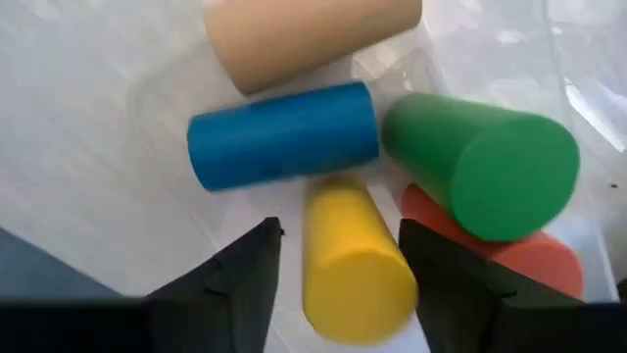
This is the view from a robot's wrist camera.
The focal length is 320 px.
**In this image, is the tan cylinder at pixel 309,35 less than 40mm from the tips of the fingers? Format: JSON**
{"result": false}

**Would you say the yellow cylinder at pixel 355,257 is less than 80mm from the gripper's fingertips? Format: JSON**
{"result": true}

